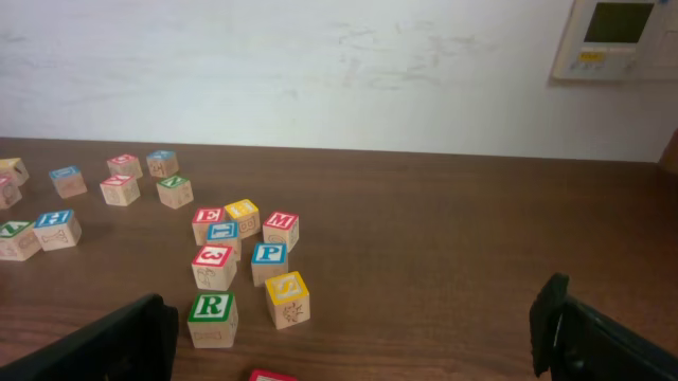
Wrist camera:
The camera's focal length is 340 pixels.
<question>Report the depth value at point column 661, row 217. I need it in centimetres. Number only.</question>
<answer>46.0</answer>
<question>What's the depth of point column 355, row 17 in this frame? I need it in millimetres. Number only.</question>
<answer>524</answer>
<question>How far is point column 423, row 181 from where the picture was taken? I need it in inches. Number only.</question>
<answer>20.9</answer>
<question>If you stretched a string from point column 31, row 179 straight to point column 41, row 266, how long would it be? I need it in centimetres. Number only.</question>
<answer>23.7</answer>
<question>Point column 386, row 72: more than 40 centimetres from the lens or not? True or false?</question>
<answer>True</answer>
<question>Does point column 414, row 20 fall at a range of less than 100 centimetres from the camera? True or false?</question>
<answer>True</answer>
